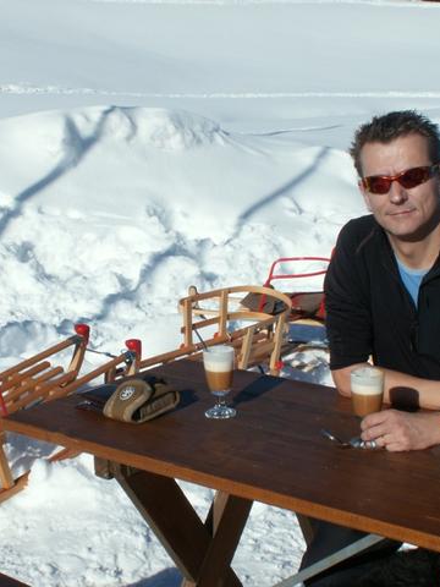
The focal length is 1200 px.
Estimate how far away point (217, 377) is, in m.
2.490
